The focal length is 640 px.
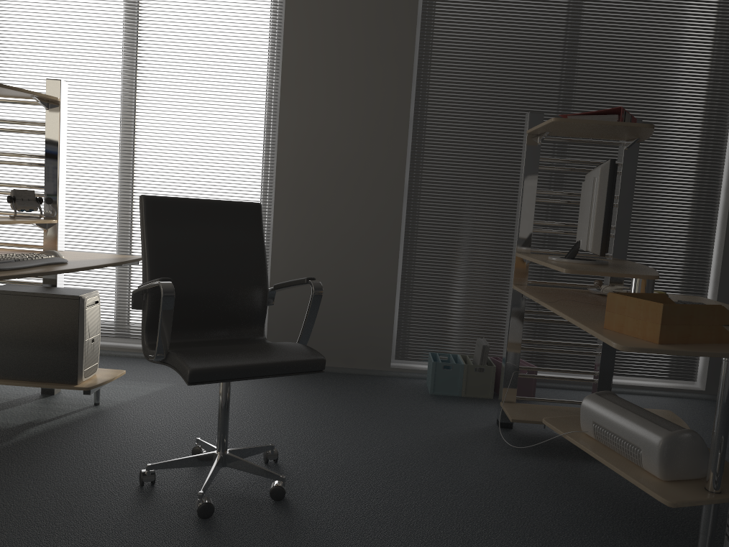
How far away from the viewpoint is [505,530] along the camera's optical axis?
217cm

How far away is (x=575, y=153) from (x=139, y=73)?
2766 mm

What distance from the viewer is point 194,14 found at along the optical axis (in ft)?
13.2

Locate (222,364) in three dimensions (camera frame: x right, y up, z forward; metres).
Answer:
(-0.45, -0.29, 2.01)

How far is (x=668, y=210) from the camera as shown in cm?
400

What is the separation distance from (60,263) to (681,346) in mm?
2346

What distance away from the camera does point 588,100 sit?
12.9ft

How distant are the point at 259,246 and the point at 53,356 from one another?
1.20m

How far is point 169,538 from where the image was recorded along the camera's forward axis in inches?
77.6

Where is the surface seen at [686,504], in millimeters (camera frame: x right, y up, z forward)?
(930, -669, 1845)

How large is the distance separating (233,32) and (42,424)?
8.18ft

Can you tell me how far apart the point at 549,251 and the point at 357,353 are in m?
1.46

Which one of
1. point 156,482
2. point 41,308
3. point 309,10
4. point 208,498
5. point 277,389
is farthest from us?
point 309,10

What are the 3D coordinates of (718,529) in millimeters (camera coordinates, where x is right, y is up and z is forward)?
(1271, -919, 2292)

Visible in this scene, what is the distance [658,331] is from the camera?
181cm

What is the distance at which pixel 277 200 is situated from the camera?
13.0ft

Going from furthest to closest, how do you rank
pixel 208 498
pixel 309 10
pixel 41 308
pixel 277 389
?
pixel 309 10
pixel 277 389
pixel 41 308
pixel 208 498

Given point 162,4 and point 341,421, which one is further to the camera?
point 162,4

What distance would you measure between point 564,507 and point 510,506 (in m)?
0.21

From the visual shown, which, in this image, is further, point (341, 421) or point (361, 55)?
point (361, 55)

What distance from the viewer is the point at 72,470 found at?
2392mm

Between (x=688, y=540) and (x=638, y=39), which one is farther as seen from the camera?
(x=638, y=39)

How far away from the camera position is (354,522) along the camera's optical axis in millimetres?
2156
